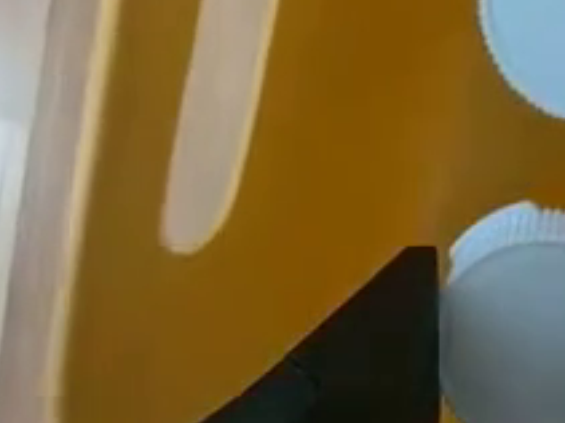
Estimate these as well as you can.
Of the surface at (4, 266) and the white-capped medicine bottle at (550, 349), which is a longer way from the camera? the surface at (4, 266)
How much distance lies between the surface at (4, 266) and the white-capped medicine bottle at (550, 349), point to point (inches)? roughly 6.4 inches
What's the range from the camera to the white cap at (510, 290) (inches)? roughly 3.5 inches
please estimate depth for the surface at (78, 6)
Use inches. roughly 7.7 inches
